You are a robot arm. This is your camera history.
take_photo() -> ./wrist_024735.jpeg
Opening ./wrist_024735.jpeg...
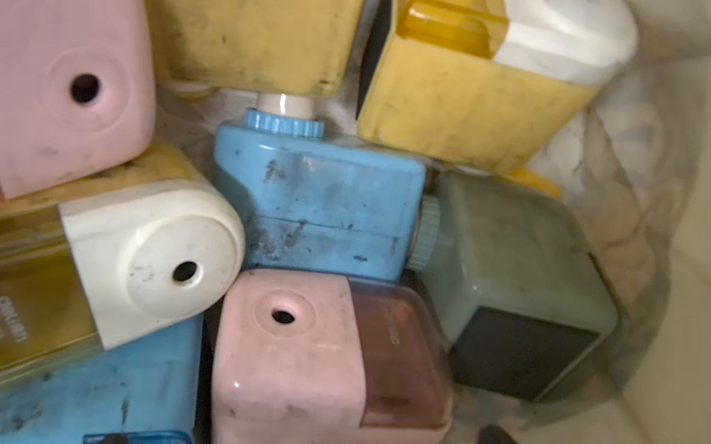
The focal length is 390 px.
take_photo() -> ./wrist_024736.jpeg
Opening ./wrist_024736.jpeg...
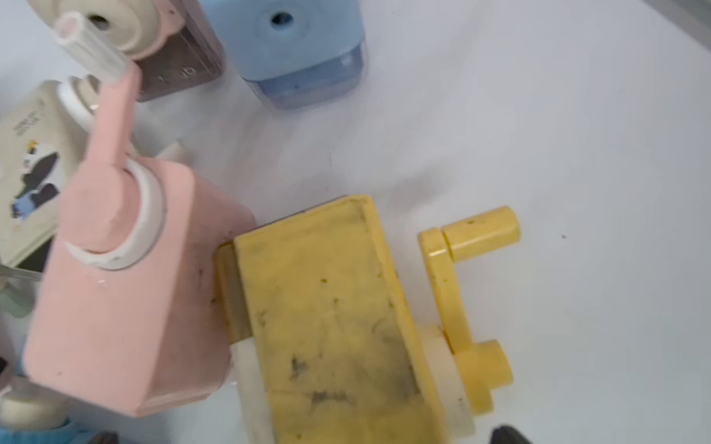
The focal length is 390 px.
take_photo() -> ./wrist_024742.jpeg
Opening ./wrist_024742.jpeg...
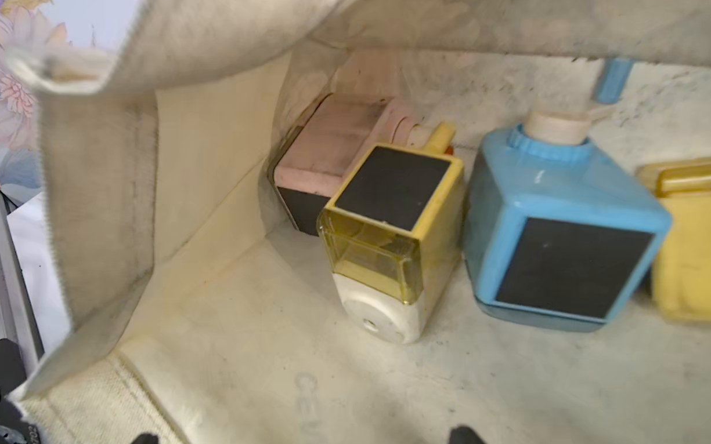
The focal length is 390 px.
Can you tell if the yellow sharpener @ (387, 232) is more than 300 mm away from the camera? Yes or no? No
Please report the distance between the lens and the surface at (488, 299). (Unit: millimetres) 187
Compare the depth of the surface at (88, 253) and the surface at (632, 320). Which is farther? surface at (632, 320)
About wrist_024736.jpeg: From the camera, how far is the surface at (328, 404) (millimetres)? 111
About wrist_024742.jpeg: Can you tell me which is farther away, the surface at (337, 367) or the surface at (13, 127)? surface at (13, 127)
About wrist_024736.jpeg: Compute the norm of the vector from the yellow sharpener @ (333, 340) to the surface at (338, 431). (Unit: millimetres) 24
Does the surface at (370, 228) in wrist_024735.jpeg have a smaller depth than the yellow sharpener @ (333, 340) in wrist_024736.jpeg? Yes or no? No
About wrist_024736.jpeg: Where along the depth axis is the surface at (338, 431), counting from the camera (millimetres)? 109
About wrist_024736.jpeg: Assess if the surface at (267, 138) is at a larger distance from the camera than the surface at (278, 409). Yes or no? Yes
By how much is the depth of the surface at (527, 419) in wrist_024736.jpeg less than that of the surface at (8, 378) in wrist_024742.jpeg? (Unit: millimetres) 94
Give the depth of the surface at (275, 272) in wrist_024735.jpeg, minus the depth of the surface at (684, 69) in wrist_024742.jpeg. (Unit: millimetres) -50
